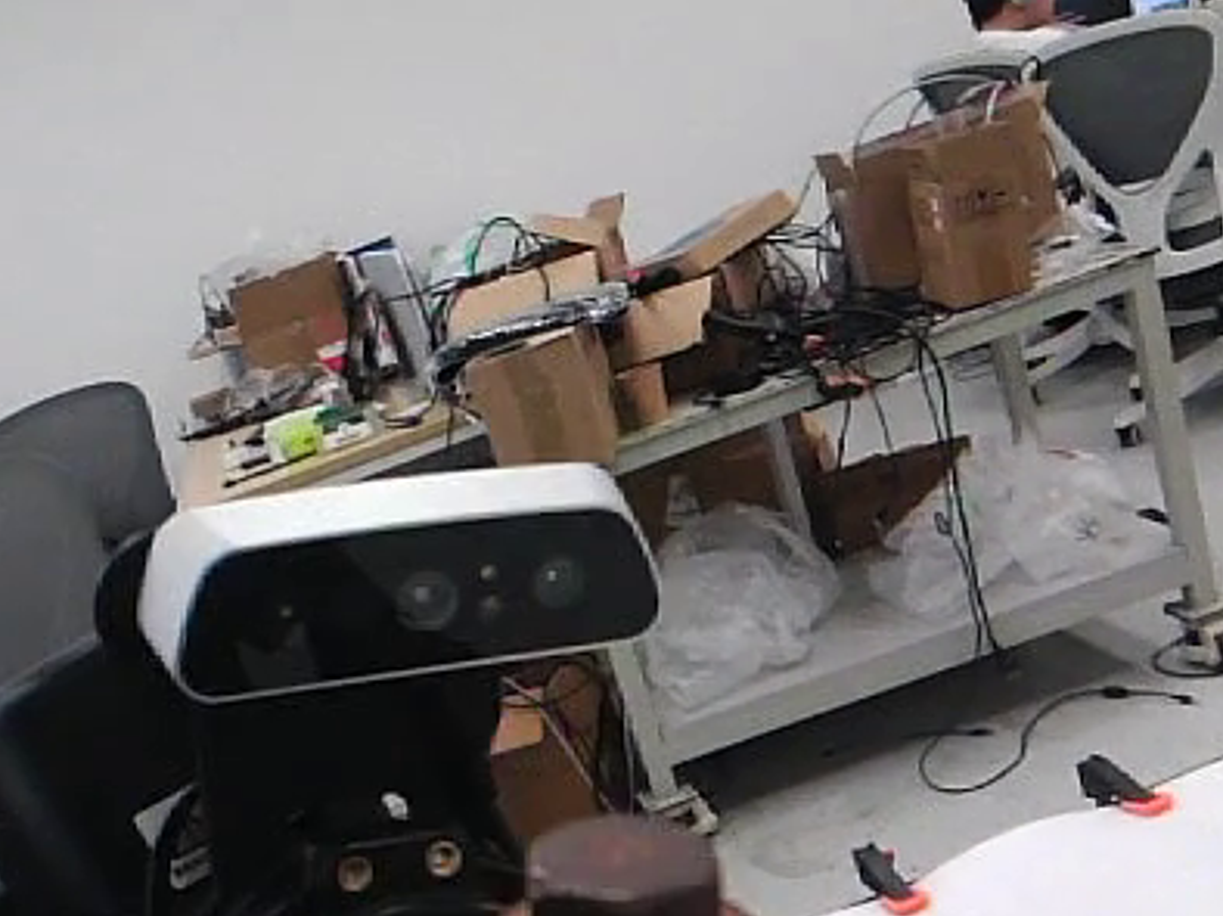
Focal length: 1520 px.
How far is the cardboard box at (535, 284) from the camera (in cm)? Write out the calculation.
True span ~ 26.1 cm
Edge pixels: (449, 317), (597, 262)
Span in the image = sqrt((597 - 449)**2 + (317 - 262)**2) = 158 px
Depth = focal length * true span / span in the image = 1520 * 26.1 / 158 = 251.1 cm
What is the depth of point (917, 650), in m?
2.380
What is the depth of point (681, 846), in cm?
11.0
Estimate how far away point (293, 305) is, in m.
3.586
